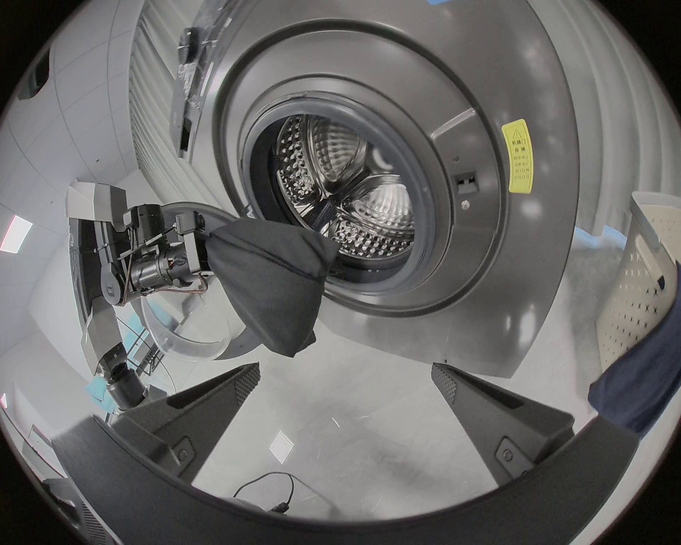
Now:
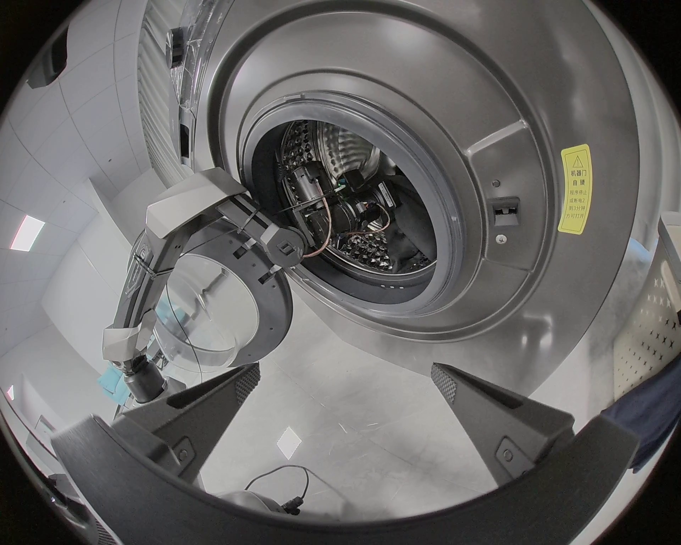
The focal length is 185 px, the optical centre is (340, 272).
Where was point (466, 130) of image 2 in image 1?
[429, 119]
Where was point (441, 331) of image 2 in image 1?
[424, 307]
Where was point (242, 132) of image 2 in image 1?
[245, 126]
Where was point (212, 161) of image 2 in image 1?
[213, 154]
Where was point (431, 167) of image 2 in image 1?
[403, 149]
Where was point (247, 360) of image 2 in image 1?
[238, 352]
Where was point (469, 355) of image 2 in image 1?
[453, 330]
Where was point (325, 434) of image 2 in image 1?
[318, 425]
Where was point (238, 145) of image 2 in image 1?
[240, 138]
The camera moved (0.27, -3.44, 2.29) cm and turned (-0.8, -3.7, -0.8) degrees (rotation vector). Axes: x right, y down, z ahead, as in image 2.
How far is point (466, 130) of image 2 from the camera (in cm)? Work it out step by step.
Match in image 1: (429, 119)
Lens distortion: too large to triangulate
Depth ≈ 7.7 cm
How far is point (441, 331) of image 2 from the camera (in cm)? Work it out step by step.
Match in image 1: (424, 307)
Lens distortion: too large to triangulate
Depth ≈ 24.5 cm
